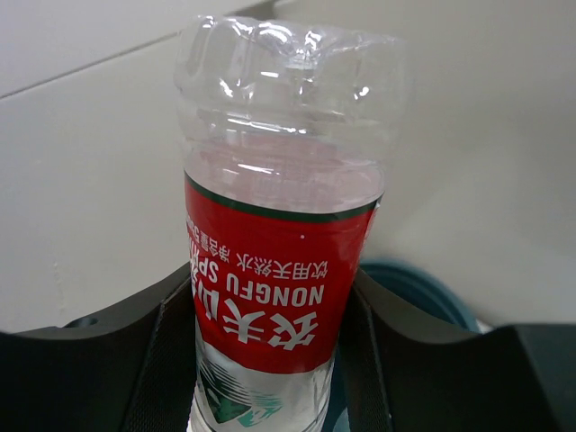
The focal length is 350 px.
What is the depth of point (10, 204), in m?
0.45
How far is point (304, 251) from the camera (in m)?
0.08
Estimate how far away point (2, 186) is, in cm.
44.0
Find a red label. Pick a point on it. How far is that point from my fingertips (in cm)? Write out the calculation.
Where the fingertips would meet: pixel (273, 260), depth ≈ 14.9 cm
Red label: pixel (273, 270), depth ≈ 8.5 cm
Ahead = object depth - fingertip depth = 8.5 - 14.9 = -6.4 cm
Right of the fingertips ≈ 0.3 cm
Down from the fingertips ≈ -0.5 cm
Distance = √(ahead² + right² + down²) = √((-6.4)² + 0.3² + (-0.5)²) = 6.4 cm
